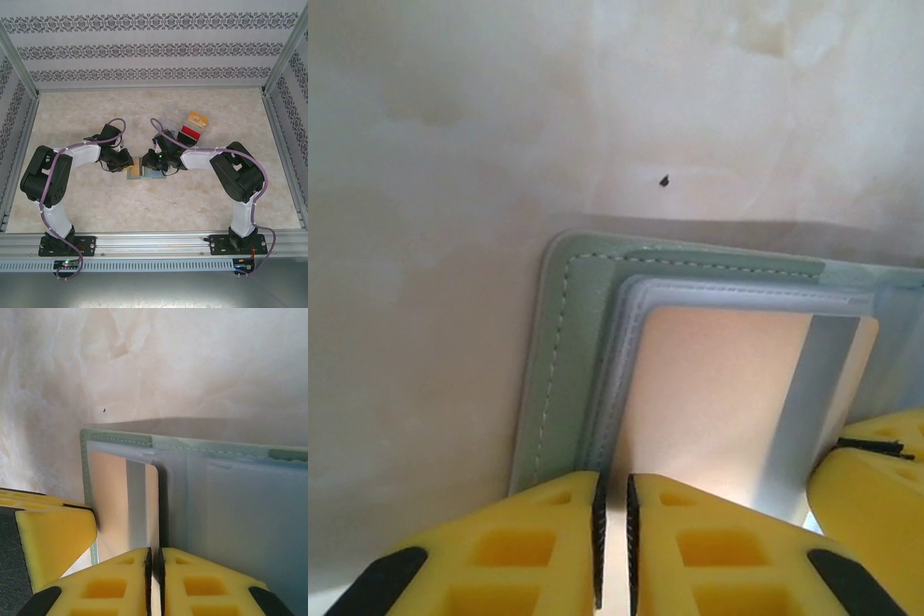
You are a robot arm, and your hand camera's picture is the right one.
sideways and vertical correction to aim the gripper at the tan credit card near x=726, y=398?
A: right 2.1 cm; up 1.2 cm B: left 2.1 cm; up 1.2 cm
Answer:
A
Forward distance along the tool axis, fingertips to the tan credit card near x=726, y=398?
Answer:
1.4 cm
